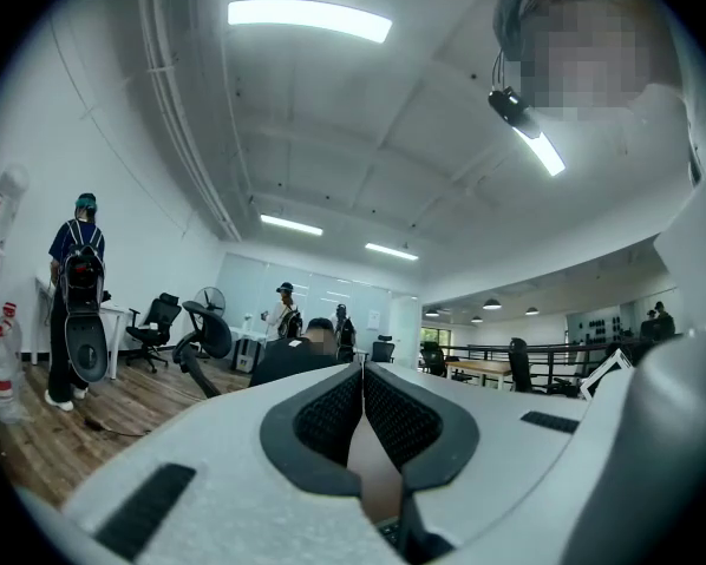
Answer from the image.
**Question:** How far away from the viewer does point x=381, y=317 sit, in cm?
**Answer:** 438.7cm

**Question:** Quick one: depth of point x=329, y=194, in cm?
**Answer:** 344.9cm

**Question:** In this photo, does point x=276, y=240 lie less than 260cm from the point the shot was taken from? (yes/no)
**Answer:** no

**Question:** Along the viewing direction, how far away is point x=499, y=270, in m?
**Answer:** 2.762m

